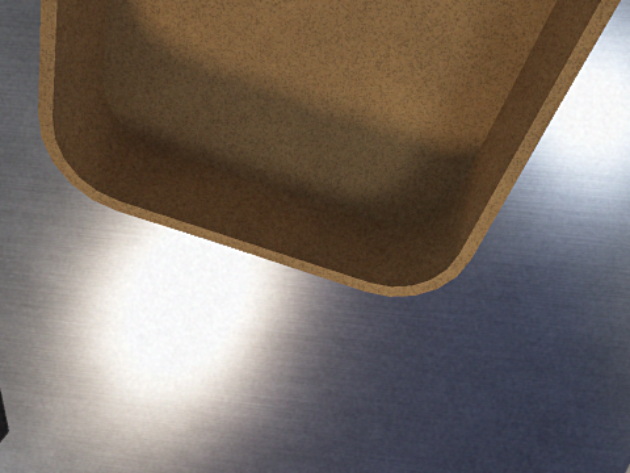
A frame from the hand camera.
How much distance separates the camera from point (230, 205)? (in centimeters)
28.3
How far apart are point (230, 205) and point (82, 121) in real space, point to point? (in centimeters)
7.0
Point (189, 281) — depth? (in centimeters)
35.1
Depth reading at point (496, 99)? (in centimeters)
26.0
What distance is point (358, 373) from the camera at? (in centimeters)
37.4
